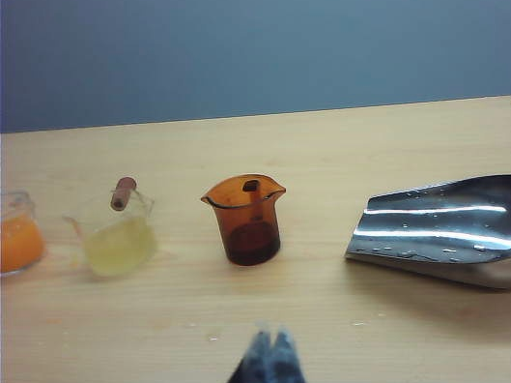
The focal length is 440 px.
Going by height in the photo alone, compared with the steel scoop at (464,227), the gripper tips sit lower.
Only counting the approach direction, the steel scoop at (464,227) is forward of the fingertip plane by 0.222 m.
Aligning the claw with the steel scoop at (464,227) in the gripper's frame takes 0.126 m to the right and 0.146 m down.
